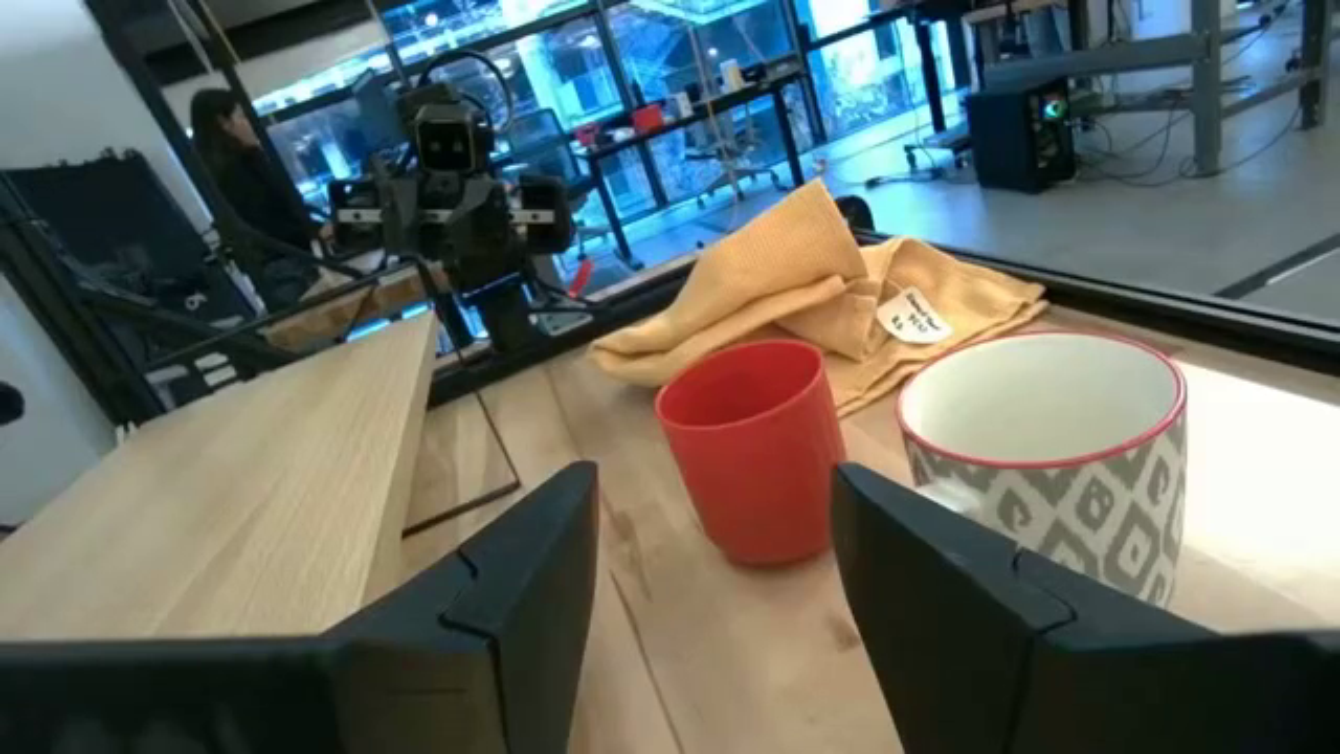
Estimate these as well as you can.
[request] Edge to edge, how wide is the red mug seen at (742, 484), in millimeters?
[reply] Just about 78 millimeters.
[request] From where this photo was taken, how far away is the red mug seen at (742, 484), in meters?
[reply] Depth: 0.312 meters.
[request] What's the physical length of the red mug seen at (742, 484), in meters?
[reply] I'd put the red mug seen at (742, 484) at 0.115 meters.
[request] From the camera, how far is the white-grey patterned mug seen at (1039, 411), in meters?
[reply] It's roughly 0.246 meters from the lens.
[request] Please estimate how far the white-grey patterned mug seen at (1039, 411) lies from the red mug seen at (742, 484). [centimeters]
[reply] Best guess: 12.7 centimeters.
